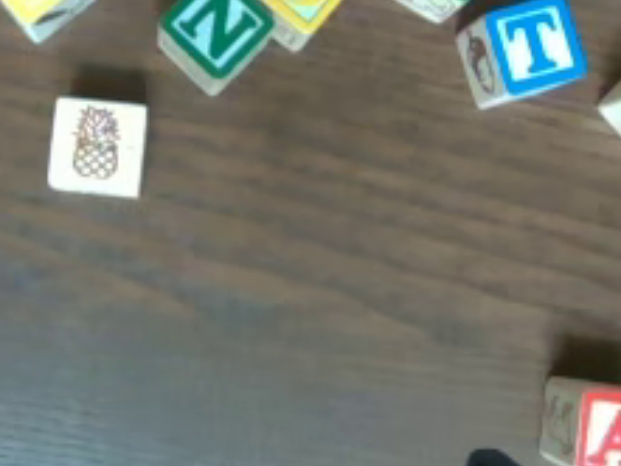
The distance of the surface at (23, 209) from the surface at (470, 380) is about 17.5 centimetres.
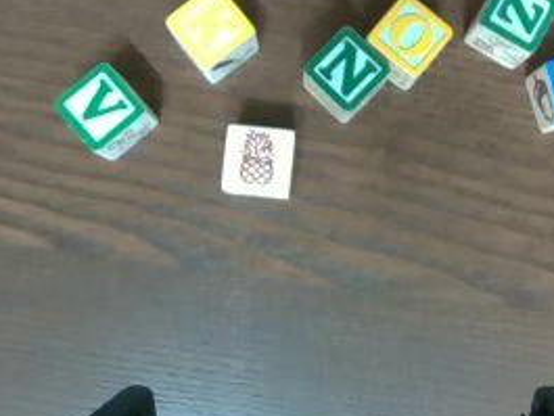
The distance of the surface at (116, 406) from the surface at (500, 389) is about 27.7 centimetres.
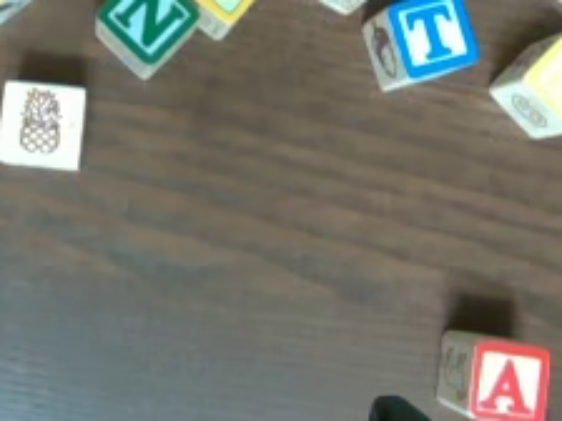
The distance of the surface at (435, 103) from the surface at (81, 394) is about 18.9 centimetres.
